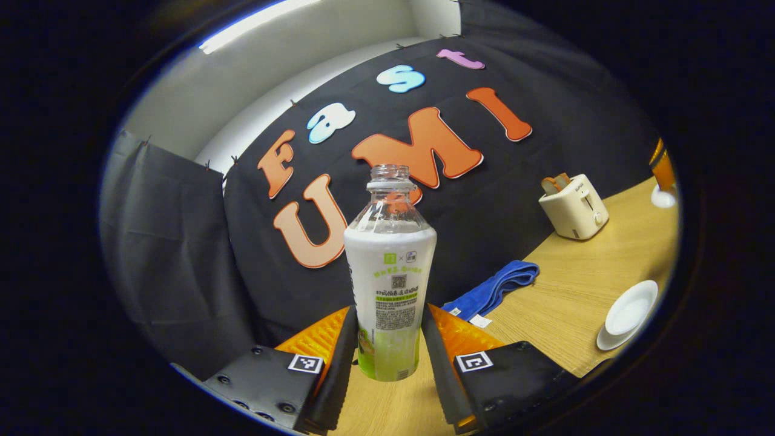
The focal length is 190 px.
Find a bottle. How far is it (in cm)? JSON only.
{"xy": [390, 278], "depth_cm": 9.7}
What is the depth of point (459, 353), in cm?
7.1
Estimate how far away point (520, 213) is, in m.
0.530
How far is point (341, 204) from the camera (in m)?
0.633
